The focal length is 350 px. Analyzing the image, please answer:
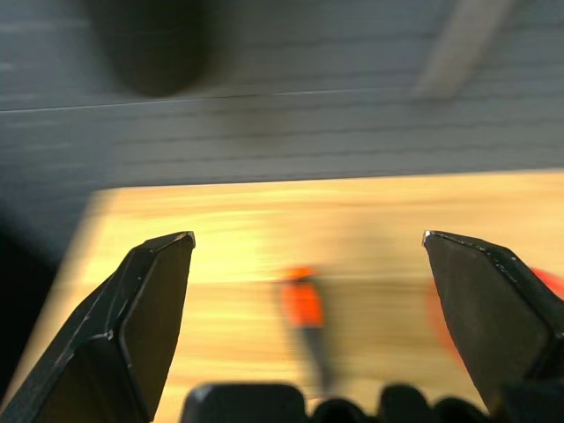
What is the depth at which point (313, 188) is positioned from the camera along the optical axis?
322mm

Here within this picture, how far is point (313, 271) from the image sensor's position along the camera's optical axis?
0.270 metres

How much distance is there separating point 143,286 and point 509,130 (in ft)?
0.982

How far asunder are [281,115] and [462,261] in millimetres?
201

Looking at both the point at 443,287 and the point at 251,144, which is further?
the point at 251,144

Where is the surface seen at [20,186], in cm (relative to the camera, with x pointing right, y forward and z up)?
(-25.6, 33.5, 2.6)

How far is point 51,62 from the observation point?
23.1 cm

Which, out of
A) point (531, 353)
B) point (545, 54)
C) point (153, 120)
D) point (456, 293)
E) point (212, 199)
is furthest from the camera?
point (212, 199)

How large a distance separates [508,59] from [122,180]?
1.051ft

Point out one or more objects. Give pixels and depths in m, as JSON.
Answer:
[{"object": "screwdriver", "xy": [304, 308], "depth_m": 0.252}]

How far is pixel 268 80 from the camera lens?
0.237 metres

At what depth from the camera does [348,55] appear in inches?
8.74

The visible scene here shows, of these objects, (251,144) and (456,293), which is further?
(251,144)

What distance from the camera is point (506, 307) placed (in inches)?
2.75

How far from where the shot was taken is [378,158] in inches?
11.70

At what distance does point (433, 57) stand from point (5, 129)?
330 mm

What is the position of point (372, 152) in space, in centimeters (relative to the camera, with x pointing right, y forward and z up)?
(7.5, 29.2, 5.1)

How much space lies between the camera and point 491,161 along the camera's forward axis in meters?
0.299
